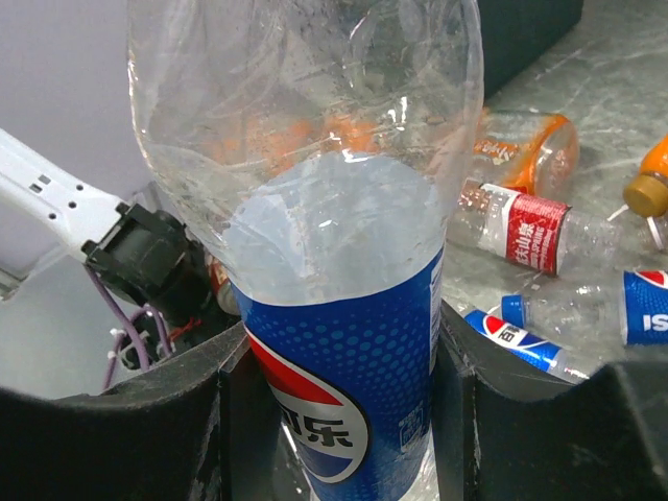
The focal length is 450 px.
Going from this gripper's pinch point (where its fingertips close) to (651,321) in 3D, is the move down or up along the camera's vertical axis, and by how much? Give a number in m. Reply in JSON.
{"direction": "down", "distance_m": 0.035}

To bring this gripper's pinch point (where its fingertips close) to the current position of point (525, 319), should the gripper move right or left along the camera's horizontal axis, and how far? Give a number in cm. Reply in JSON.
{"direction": "right", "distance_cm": 15.3}

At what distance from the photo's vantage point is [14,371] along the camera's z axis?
615mm

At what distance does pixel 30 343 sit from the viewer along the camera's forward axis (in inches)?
25.02

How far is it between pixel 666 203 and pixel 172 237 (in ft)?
1.541

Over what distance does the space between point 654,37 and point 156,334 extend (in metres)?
0.725

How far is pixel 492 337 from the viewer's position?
0.339 meters

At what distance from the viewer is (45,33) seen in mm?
575

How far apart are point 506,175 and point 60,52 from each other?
562mm

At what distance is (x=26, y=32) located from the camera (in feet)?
1.859

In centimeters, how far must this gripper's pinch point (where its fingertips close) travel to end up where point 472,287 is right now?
31.6

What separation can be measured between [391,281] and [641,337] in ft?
1.089

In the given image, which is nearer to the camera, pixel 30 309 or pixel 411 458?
pixel 411 458

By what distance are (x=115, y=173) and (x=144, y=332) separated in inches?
11.73

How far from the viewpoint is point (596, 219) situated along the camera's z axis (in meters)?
0.360

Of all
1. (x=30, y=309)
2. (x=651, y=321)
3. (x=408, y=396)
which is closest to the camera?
(x=408, y=396)

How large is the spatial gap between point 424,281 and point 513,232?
0.335m

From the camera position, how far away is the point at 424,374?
0.342 feet

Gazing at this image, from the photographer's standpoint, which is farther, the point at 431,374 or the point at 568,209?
the point at 568,209

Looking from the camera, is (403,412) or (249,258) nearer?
(249,258)

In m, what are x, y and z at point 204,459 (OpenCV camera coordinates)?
(-0.020, 0.033, 0.074)

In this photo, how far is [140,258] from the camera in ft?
1.464

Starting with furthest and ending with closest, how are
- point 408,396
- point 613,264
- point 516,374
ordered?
point 613,264 → point 408,396 → point 516,374

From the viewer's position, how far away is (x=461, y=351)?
0.303ft

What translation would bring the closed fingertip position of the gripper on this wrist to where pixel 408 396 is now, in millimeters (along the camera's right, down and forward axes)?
(8, 15, -47)

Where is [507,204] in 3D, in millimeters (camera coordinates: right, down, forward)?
(156, -42, 393)

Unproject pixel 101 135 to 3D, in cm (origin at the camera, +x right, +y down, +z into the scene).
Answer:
(-32.9, -16.4, 67.5)
